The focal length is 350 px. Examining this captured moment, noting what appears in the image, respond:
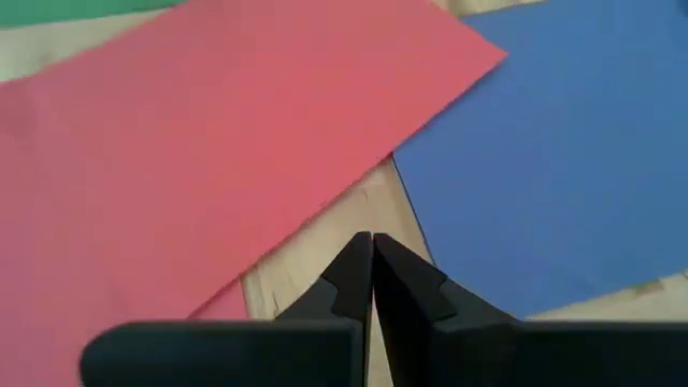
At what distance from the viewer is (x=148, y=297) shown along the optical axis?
0.633ft

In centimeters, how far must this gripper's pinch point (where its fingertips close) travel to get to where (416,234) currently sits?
10.8

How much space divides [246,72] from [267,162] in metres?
0.088

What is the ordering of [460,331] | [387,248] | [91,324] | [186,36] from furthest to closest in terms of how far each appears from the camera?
[186,36]
[91,324]
[387,248]
[460,331]

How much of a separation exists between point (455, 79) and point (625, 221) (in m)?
0.149

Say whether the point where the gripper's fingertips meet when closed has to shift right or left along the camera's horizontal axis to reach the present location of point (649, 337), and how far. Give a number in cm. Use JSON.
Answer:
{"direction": "right", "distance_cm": 2.0}

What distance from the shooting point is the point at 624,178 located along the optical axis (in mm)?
228

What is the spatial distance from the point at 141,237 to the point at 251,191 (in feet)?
0.230

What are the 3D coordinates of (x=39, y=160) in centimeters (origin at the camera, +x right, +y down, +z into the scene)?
(-20.7, -2.3, 23.5)

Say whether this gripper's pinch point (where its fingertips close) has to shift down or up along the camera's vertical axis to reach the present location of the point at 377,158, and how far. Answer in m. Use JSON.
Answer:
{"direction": "up", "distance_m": 0.043}

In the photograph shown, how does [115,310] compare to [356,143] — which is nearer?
[115,310]

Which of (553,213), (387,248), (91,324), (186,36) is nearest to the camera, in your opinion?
(387,248)

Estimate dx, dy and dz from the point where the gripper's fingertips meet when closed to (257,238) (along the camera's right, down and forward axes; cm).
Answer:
(-6.2, 0.7, 10.0)

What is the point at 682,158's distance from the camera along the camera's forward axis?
9.24 inches

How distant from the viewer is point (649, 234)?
0.690 feet

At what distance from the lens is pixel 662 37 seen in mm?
289

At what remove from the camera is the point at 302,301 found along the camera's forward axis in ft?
0.211

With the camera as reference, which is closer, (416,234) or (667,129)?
(416,234)

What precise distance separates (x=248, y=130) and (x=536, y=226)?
20.0 centimetres

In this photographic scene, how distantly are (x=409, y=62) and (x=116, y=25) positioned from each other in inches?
9.98

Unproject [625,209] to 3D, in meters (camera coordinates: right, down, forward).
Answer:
(0.179, 0.009, 0.218)

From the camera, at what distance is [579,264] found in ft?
0.662

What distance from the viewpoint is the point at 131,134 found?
0.803ft

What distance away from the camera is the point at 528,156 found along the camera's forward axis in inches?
9.31

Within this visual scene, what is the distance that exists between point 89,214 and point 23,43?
0.619ft

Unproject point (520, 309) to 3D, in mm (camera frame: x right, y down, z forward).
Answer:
(99, 63, 191)
